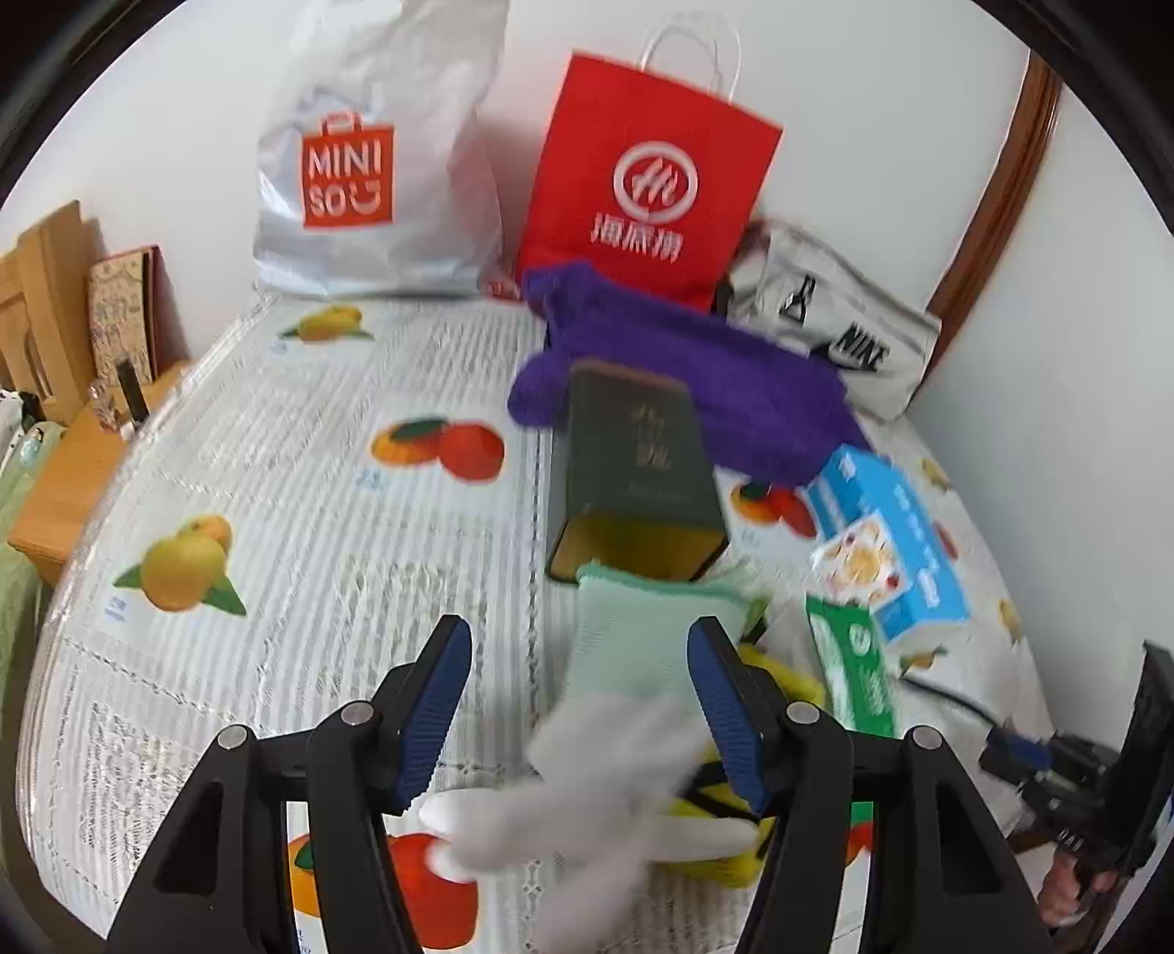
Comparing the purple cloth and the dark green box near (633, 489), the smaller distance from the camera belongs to the dark green box.
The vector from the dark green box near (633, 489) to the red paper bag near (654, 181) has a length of 353mm.
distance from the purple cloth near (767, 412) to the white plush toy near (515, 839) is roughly 406mm
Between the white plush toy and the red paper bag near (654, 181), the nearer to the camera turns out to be the white plush toy.
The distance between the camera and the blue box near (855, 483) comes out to 291mm.
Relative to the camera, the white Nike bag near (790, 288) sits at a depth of 442mm.
